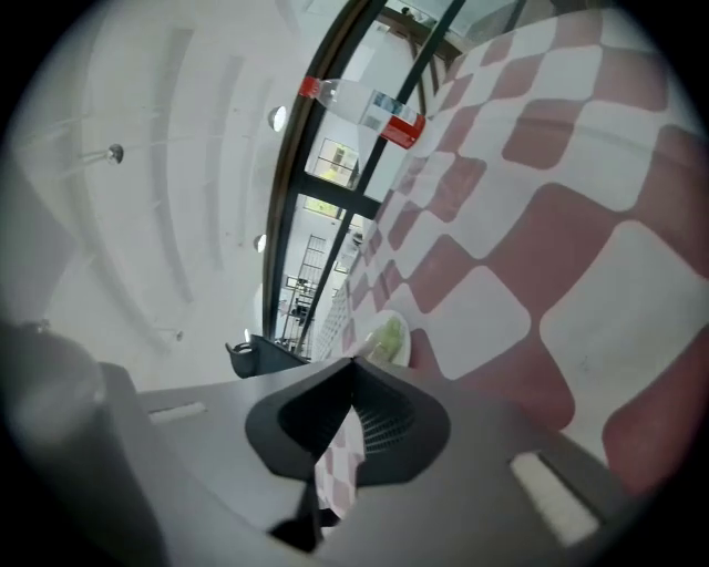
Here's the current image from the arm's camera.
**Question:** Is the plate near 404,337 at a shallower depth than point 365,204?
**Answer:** yes

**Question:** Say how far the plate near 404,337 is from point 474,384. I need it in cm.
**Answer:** 10.4 centimetres

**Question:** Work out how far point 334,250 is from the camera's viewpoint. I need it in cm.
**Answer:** 60.5 centimetres

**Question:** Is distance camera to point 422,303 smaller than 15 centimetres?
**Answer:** no

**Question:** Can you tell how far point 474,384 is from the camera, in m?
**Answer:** 0.107 metres

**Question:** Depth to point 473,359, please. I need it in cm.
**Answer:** 11.7 centimetres

